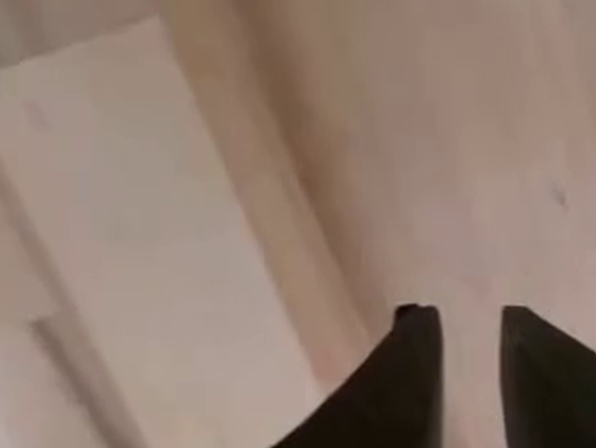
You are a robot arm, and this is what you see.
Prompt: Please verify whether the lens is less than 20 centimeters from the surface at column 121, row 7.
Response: yes

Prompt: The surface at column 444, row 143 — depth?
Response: approximately 14.1 centimeters

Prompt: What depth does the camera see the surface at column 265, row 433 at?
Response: approximately 17.1 centimeters

